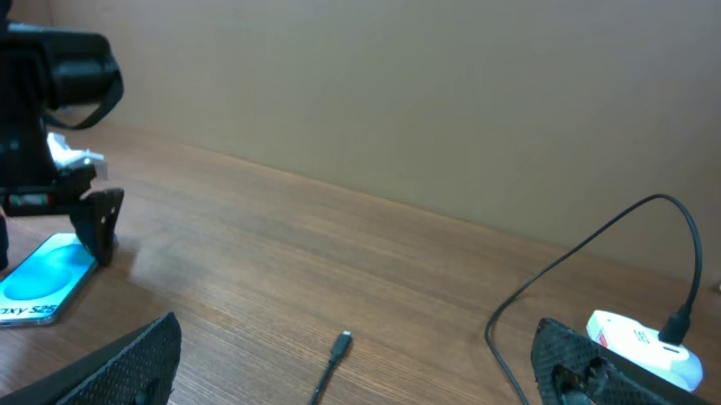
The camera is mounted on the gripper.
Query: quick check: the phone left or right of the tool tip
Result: Left.
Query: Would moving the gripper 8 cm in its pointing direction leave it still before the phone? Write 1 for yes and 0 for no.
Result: 1
